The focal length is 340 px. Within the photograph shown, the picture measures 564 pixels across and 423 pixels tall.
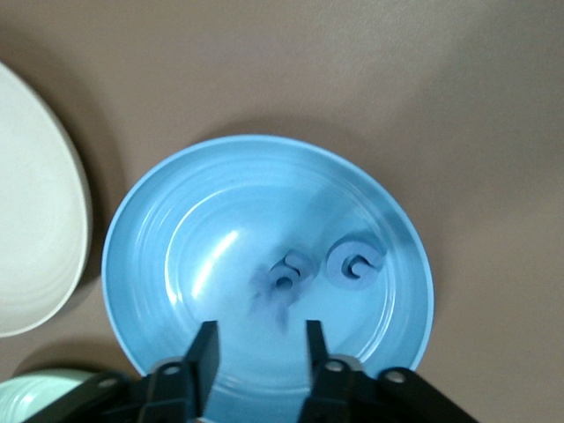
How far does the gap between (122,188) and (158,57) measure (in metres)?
0.086

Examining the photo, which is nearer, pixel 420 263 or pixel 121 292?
pixel 420 263

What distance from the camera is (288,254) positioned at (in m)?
0.212

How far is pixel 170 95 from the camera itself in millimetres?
204

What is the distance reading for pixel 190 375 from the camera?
11.5 centimetres

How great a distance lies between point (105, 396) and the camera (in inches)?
3.97

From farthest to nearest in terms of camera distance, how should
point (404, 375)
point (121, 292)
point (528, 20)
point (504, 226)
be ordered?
point (121, 292)
point (504, 226)
point (528, 20)
point (404, 375)

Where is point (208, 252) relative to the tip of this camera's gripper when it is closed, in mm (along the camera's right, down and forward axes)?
(-39, -34, 59)

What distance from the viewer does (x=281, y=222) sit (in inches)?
8.32

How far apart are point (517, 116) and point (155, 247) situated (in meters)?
0.225

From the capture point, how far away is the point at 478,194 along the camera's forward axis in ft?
0.634

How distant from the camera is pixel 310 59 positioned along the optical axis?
0.188 m

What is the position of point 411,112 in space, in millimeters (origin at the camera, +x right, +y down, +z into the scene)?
(70, -56, 187)

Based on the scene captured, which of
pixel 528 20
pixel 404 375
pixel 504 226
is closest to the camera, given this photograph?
pixel 404 375

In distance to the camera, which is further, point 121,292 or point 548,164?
point 121,292

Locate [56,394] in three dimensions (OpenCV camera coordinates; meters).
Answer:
(-0.185, 0.148, 0.276)

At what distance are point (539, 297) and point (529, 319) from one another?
16mm

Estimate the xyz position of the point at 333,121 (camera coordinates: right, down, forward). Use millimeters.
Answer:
(28, -52, 195)

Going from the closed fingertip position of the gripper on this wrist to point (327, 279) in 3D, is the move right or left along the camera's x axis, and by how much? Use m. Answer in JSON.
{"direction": "right", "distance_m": 0.038}

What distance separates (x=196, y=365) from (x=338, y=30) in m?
0.175

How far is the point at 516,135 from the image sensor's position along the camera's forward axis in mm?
182

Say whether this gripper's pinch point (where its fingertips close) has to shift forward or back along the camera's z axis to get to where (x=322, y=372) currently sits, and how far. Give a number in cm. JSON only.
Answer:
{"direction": "back", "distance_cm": 5.1}

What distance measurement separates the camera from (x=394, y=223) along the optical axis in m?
0.188

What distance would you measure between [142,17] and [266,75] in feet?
0.262

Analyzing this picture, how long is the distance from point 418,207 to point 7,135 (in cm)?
26.6

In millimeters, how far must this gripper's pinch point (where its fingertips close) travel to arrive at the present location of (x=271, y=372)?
93

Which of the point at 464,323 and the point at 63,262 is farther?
the point at 63,262
